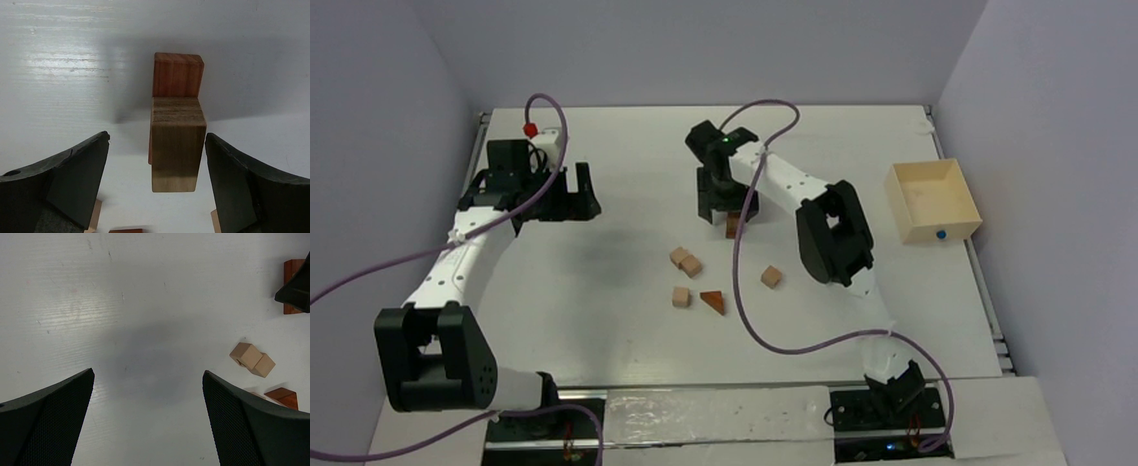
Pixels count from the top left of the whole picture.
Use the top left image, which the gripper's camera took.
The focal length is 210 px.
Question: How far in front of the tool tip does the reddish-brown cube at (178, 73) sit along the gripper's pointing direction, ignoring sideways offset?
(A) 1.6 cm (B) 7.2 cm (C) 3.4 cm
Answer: A

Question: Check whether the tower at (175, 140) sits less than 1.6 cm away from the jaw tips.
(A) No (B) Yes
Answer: A

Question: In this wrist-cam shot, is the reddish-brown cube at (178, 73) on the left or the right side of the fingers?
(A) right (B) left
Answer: A

